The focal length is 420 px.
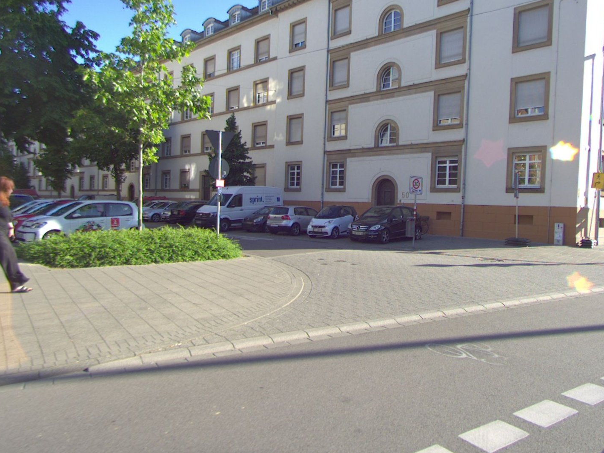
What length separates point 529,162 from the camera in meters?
19.4

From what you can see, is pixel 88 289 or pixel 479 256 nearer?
pixel 88 289

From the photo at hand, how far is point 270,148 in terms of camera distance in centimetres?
3131

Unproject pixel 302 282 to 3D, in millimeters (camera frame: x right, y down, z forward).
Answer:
(16, 1074, 8560)

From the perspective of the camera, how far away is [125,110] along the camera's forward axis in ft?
32.5

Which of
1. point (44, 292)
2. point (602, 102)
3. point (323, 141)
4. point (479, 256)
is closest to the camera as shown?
point (44, 292)

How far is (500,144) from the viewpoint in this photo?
20050 millimetres

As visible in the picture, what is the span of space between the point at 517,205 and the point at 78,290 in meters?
18.7

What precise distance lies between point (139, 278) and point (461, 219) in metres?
17.5

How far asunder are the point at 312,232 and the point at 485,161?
9051 millimetres

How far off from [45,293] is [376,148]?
67.7 ft

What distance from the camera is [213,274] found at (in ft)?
28.8

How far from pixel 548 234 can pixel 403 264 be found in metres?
11.1

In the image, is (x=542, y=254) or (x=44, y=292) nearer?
(x=44, y=292)

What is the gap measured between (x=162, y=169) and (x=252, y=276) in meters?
36.5

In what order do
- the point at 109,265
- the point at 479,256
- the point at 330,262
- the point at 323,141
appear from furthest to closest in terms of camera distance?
the point at 323,141 > the point at 479,256 > the point at 330,262 > the point at 109,265

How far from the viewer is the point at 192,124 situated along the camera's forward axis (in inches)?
1514

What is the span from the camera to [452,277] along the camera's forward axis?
9.48 m

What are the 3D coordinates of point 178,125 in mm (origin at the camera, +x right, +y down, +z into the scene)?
(-11899, -9314, 40169)

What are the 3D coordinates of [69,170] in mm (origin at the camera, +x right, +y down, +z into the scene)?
(-33503, -7815, 60427)

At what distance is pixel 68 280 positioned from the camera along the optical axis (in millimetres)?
7469

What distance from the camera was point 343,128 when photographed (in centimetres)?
2943

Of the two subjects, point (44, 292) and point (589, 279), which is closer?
point (44, 292)
